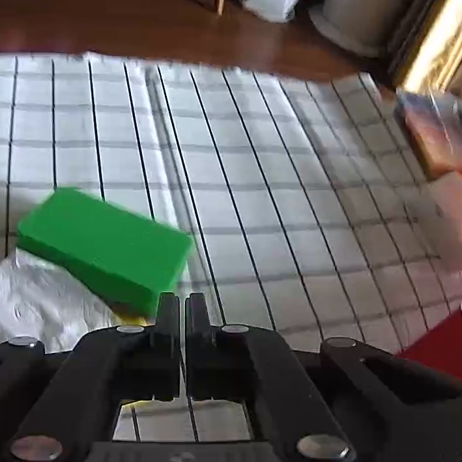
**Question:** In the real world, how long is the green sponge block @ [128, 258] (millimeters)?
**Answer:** 106 mm

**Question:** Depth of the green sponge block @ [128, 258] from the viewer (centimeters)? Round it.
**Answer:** 30 cm

